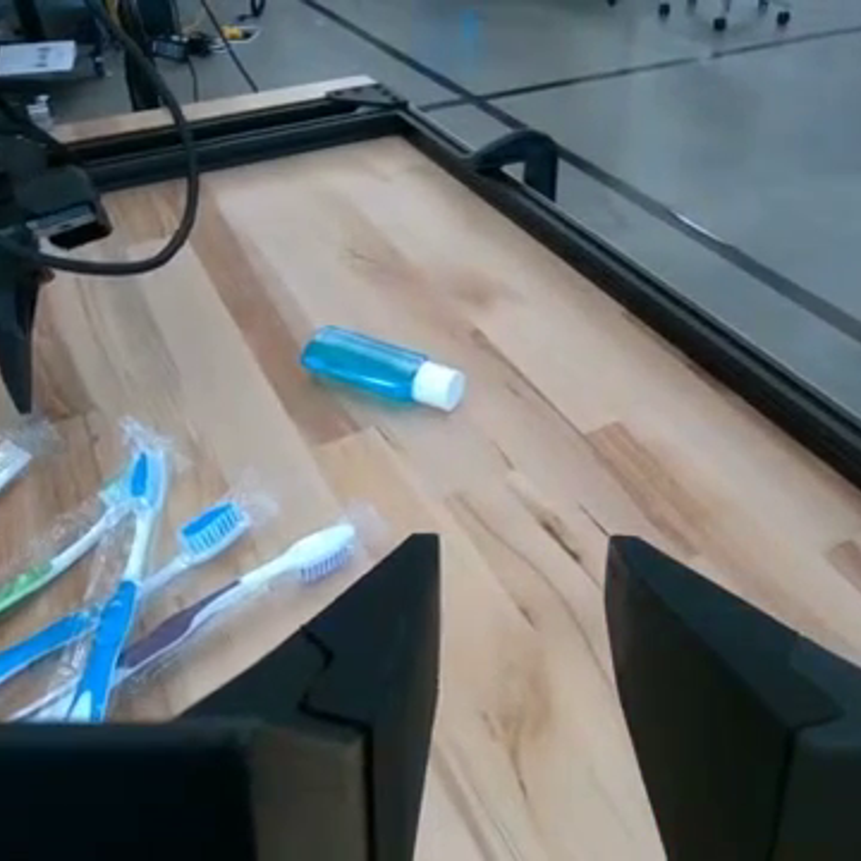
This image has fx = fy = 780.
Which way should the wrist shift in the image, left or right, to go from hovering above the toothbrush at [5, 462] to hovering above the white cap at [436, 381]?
right

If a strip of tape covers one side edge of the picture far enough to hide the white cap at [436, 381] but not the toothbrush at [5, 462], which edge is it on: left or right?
right

